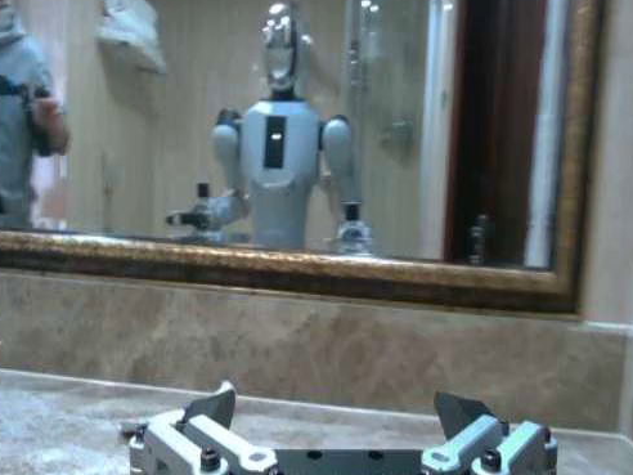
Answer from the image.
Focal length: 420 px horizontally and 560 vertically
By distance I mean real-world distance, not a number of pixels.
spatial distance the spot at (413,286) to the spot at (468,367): 12.7cm
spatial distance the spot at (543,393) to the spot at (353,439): 29.9cm
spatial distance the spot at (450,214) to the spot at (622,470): 129.1cm
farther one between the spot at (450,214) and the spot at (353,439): the spot at (450,214)
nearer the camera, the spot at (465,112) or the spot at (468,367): the spot at (468,367)
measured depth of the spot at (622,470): 52.7cm
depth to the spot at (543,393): 62.1cm
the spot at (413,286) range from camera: 62.1cm
